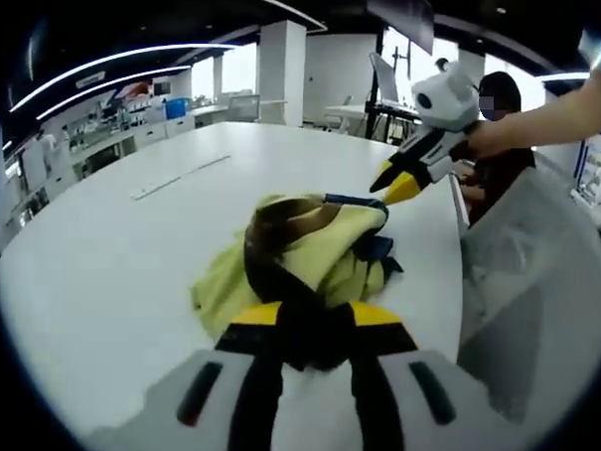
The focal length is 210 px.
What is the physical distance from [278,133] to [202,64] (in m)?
6.830

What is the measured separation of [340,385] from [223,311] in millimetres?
112

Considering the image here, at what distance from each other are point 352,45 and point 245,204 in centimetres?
512.1

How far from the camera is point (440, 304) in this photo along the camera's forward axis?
0.583 feet

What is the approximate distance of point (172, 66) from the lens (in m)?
4.295

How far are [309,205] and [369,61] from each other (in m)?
4.991

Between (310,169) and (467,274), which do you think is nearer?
(467,274)

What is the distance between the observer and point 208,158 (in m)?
0.531

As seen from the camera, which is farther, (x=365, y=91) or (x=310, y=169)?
(x=365, y=91)

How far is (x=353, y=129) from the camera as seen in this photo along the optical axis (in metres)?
2.250

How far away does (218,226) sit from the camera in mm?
286

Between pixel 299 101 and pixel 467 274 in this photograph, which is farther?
pixel 299 101

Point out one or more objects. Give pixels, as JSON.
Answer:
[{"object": "wide white tabletop", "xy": [95, 251]}]

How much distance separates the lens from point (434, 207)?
1.118 feet

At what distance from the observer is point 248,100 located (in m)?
2.348

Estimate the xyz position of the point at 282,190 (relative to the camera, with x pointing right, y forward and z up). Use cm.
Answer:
(-3.3, 37.5, 6.3)

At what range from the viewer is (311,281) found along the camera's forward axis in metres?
0.144

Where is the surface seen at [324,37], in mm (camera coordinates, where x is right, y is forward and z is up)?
(477, 3414, 4416)
